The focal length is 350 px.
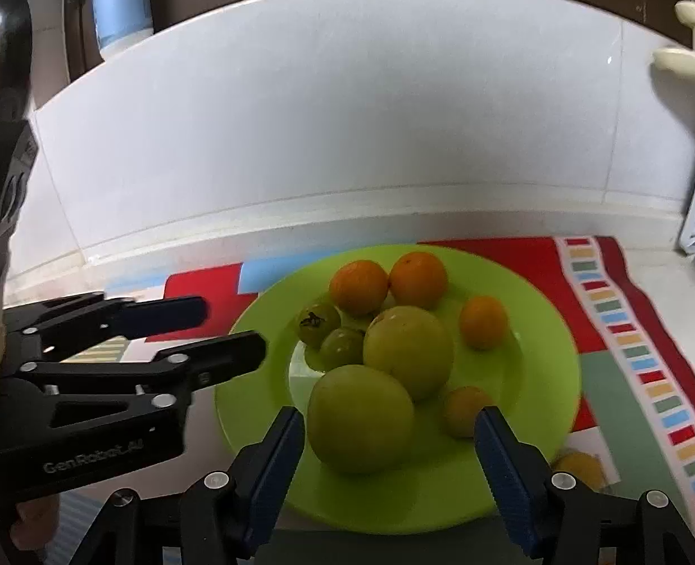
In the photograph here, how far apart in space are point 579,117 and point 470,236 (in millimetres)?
157

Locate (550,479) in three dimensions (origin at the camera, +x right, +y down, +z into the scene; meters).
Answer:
(0.049, 0.048, 0.064)

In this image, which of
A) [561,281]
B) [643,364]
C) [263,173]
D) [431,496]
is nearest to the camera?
[431,496]

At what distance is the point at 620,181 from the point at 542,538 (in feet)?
1.155

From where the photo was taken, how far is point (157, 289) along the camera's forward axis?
0.312m

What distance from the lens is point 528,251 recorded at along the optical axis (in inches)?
10.59

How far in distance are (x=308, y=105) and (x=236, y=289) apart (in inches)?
6.47

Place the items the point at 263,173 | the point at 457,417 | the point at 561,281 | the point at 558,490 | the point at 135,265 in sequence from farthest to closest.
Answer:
1. the point at 135,265
2. the point at 263,173
3. the point at 561,281
4. the point at 457,417
5. the point at 558,490

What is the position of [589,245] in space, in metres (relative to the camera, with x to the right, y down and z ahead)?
(0.216, -0.040, 0.258)

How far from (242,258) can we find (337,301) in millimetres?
129

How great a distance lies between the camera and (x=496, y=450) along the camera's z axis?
0.277 feet

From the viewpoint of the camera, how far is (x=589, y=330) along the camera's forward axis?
0.204 m

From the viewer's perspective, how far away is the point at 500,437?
0.086 metres

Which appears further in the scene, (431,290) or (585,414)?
(431,290)

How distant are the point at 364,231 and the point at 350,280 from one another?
84 mm

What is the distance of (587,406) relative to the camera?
15.6cm

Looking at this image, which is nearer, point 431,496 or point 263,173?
point 431,496

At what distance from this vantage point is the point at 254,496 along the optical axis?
7.0cm

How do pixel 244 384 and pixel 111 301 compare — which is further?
pixel 244 384

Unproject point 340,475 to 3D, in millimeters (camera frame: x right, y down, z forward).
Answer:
(-5, 88, 142)

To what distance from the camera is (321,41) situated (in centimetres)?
22.1

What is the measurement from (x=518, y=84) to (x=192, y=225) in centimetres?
31.9

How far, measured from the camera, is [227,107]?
0.829ft
